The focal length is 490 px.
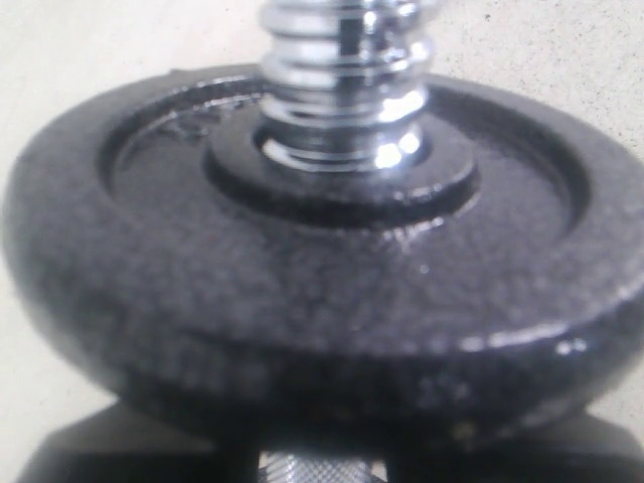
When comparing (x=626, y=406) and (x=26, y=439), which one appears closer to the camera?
(x=626, y=406)

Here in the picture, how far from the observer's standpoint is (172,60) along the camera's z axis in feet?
0.92

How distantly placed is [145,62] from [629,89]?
0.810 ft

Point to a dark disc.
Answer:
(302, 283)

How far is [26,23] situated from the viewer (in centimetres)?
31.9

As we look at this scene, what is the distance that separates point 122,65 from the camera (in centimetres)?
28.9

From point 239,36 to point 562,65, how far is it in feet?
0.54

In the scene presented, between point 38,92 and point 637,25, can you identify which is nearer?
point 637,25

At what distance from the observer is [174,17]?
0.28 m

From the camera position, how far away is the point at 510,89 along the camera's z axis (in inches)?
9.27

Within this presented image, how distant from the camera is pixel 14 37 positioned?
0.32m

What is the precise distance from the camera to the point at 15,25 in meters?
0.32

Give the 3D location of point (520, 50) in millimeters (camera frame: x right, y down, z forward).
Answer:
(95, -80, 236)

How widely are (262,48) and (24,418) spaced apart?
0.25 metres

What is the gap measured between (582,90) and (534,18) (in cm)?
4.1

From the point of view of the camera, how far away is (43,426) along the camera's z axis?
27.9 cm

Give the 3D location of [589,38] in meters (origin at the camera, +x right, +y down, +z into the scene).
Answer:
(0.123, -0.082, 0.229)

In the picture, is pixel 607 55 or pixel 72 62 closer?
pixel 607 55
